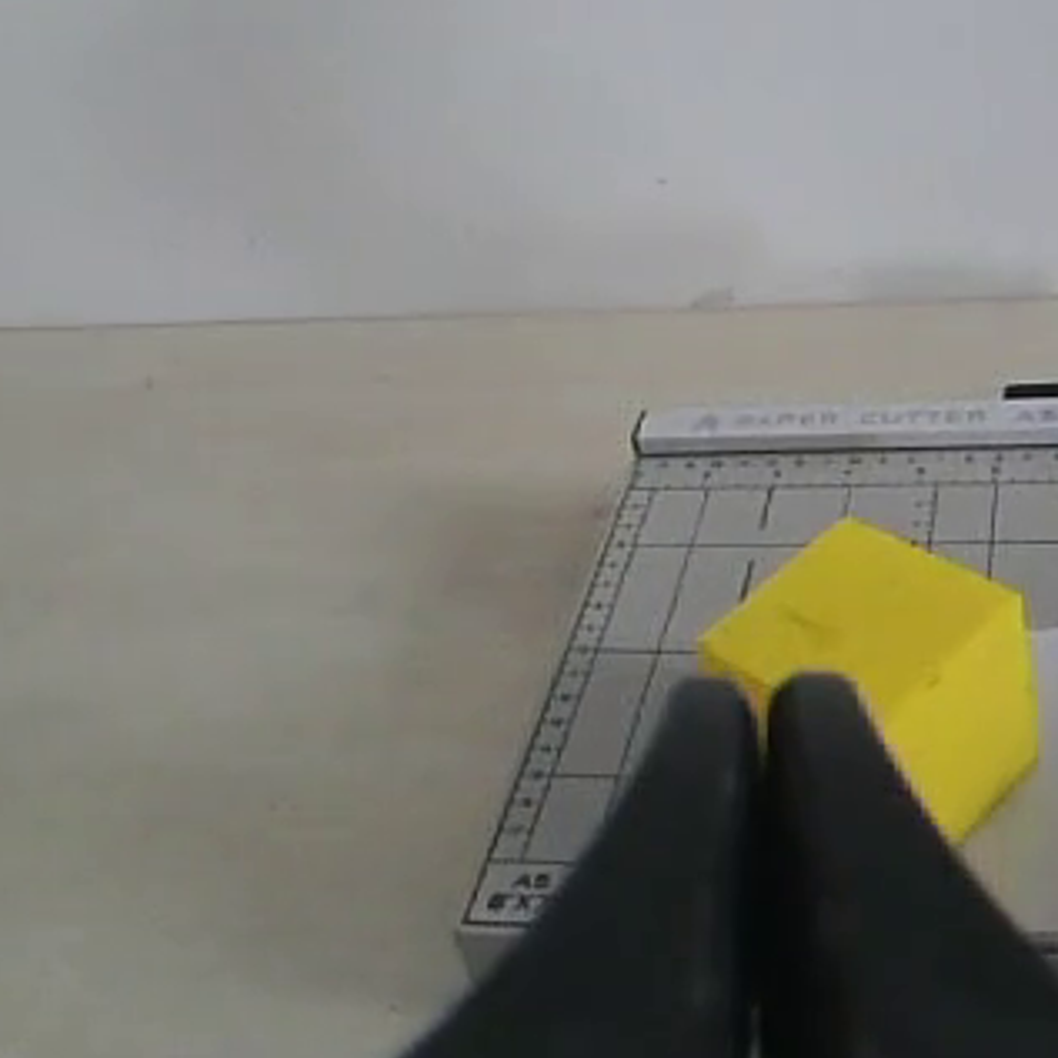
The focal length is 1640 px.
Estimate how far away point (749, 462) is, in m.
0.586
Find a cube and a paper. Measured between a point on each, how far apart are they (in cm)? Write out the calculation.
Cube: at (916, 625), depth ≈ 41.8 cm
Paper: at (1056, 856), depth ≈ 42.3 cm
Difference in the image plane ≈ 7.0 cm
Depth difference = 42.3 - 41.8 = 0.5 cm
Straight-line distance = sqrt(difference in the image plane^2 + depth difference^2) = sqrt(7.0^2 + 0.5^2) = 7.0 cm
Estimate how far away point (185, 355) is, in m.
0.795
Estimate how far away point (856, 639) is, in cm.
41.7
